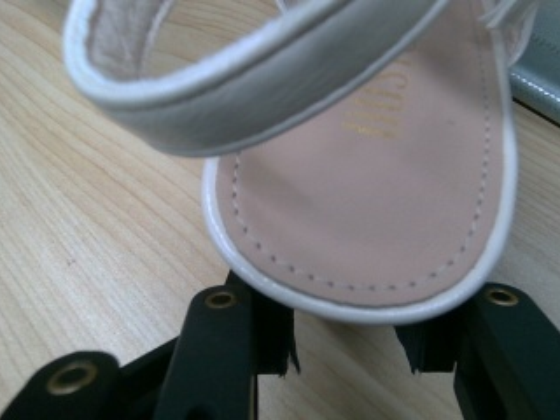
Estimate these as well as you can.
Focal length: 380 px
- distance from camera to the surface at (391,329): 4 inches.
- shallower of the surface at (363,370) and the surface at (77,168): The surface at (363,370).
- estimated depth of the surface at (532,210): 5 inches.
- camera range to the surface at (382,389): 4 inches.
